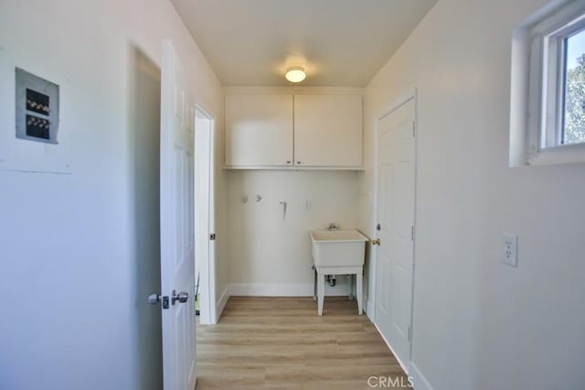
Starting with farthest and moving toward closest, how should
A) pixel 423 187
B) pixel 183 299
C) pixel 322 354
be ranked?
pixel 322 354
pixel 423 187
pixel 183 299

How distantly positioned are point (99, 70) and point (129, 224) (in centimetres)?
62

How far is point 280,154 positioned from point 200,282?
5.29 ft

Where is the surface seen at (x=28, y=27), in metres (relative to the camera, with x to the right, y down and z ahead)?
(-0.69, -0.44, 0.69)

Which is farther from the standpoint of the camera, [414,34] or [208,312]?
[208,312]

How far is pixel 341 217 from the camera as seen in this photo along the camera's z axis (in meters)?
3.38

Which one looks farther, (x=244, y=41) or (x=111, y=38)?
(x=244, y=41)

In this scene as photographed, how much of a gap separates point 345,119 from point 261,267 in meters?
2.08

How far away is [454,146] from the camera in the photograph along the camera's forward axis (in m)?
1.44

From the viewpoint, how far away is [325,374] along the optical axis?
197 cm

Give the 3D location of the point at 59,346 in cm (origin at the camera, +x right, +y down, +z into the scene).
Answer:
(-70, 45, 79)

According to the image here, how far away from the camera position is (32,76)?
0.70m

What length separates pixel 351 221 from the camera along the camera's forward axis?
11.1 feet

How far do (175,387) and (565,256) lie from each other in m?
1.68

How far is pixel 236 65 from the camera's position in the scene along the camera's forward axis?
249 centimetres

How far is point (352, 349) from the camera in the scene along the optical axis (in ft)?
7.49

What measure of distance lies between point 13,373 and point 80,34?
1.00m

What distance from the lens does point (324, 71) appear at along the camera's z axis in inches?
103

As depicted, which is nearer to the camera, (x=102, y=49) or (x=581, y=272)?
(x=581, y=272)

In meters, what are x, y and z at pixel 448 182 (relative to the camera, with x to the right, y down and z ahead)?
(0.88, -0.07, 1.49)

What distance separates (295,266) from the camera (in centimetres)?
336

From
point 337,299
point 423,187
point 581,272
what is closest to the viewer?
point 581,272

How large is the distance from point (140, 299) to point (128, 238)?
1.07 feet
